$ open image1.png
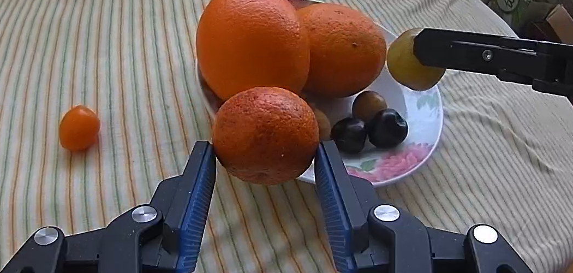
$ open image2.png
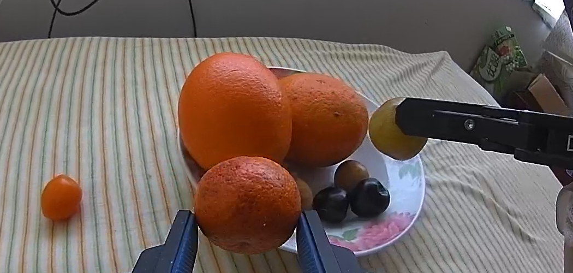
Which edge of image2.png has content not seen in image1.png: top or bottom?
top
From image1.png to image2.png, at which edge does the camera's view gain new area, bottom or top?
top
